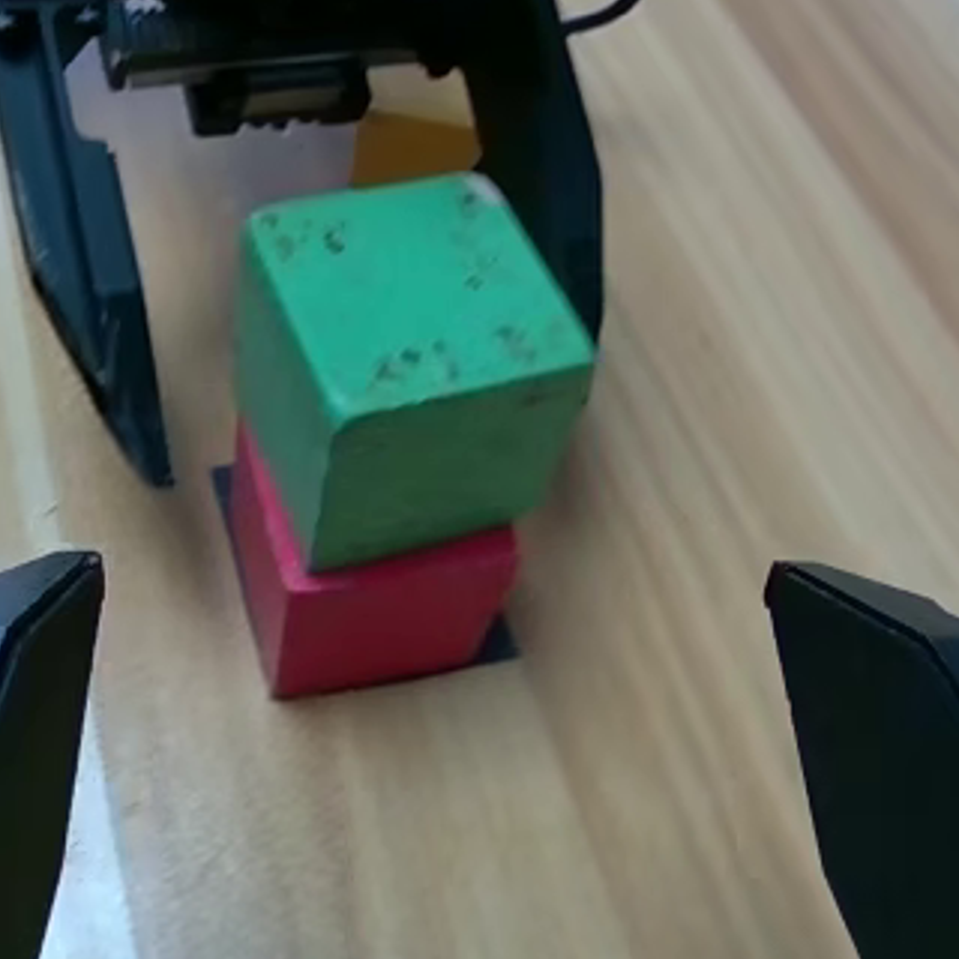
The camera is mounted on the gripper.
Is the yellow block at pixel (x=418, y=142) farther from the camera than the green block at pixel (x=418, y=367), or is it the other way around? yellow block
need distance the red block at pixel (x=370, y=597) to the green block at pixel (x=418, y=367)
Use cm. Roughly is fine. 5
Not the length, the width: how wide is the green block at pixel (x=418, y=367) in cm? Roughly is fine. 6
